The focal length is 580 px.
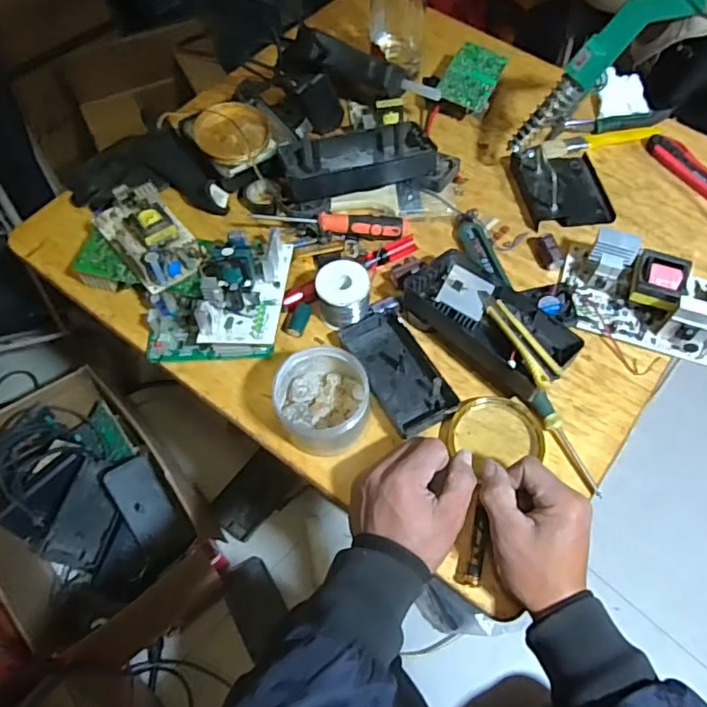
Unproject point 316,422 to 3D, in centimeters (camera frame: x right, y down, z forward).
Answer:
(-3.2, 6.2, 52.2)

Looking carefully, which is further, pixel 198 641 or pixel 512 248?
pixel 198 641

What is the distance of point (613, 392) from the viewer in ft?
1.803

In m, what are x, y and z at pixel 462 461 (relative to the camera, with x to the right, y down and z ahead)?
(0.091, 0.089, 0.464)

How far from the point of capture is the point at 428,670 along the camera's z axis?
34.59 inches

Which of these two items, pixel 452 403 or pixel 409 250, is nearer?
pixel 452 403

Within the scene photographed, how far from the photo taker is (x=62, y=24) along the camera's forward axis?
115.1 centimetres

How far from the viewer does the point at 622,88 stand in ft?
2.418

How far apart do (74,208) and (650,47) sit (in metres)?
1.035

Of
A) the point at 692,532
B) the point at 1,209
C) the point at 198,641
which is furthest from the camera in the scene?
the point at 692,532

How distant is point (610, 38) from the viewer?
55.8 cm

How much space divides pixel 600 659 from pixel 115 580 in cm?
73.5

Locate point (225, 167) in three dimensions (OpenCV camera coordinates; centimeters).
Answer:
(-14.1, -20.9, 66.7)

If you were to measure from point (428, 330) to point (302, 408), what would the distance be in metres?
0.151

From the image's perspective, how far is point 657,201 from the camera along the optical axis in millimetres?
666

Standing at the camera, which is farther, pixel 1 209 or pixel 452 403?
pixel 1 209

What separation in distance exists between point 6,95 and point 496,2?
4.286 feet

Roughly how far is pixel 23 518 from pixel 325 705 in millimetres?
747

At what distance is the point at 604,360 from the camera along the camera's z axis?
1.868 ft

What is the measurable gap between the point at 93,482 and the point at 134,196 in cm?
52.2

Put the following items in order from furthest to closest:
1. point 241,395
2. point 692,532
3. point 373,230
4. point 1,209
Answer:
1. point 692,532
2. point 1,209
3. point 373,230
4. point 241,395

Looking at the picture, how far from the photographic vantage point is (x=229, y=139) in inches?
26.63

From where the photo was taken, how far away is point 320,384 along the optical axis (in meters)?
0.544
